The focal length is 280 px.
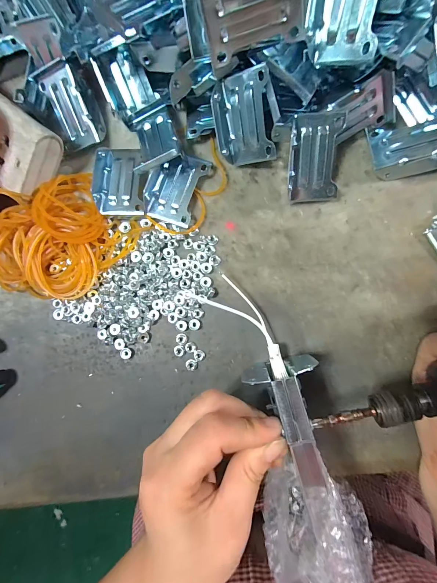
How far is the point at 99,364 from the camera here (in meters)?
0.228

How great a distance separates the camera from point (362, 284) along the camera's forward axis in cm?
21.2

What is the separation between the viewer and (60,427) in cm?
22.7

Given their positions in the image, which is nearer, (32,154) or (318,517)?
(318,517)

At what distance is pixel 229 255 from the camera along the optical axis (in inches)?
8.77

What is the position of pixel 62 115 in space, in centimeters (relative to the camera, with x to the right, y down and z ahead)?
(-13.0, -14.7, 23.0)

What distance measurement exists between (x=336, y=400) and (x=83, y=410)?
20.2cm

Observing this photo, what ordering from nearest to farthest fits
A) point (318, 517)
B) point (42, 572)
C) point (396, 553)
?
point (318, 517)
point (396, 553)
point (42, 572)

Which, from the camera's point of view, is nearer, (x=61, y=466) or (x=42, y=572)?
(x=61, y=466)

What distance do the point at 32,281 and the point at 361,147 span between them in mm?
284

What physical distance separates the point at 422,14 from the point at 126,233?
232 millimetres

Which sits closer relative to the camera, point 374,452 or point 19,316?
point 374,452

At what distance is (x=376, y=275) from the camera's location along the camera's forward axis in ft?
0.691

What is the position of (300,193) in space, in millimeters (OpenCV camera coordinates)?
(62, -75, 210)

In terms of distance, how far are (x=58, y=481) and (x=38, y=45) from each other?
13.45 inches

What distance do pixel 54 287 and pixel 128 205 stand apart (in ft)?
0.295

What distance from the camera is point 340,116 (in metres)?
0.188

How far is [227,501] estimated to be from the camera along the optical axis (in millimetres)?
147

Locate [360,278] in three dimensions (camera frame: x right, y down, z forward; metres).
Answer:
(0.109, -0.010, 0.212)

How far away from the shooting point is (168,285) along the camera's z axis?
0.720 feet

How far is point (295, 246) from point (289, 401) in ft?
0.386

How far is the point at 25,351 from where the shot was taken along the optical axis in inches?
9.24

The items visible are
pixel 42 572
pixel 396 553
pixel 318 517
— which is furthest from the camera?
pixel 42 572
